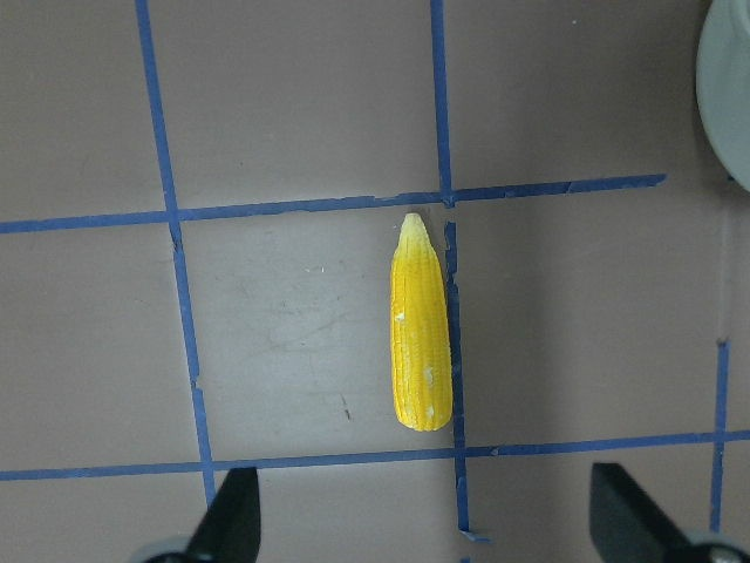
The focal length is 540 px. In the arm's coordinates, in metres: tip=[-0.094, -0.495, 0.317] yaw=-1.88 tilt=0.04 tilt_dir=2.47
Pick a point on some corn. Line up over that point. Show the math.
Corn: pixel (420, 348)
Going straight down, the gripper lands at: (400, 303)
Error right in the picture ≈ 0.015 m
Error up in the picture ≈ -0.037 m
Picture right, in the arm's axes = (cos(yaw), sin(yaw)) = (cos(-1.88), sin(-1.88)) = (-0.304, -0.953)
Picture up, in the arm's axes = (-sin(yaw), cos(yaw)) = (0.953, -0.304)
Move = error right × picture right + error up × picture up = 0.015 × (-0.304, -0.953) + (-0.037) × (0.953, -0.304) = (-0.040, -0.003) m
Target = tip + move = (-0.094, -0.495) + (-0.040, -0.003) = (-0.134, -0.498) m
Length of the move = √((-0.040)² + (-0.003)²) = 0.040 m
Lined up before the move (within 0.02 m)? 0.040 ≥ 0.02, so no
